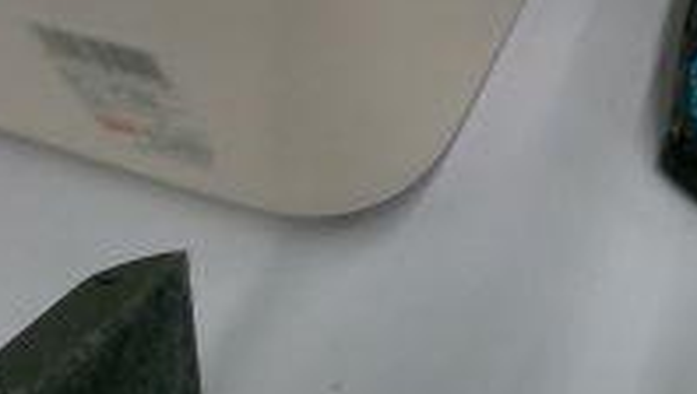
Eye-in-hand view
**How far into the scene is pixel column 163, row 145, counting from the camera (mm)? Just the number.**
155

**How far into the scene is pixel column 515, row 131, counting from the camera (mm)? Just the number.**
183

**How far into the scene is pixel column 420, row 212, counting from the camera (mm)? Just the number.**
176

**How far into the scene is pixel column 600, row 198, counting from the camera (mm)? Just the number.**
169

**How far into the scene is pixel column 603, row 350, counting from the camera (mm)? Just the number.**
150

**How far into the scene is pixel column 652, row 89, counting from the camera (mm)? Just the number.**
182

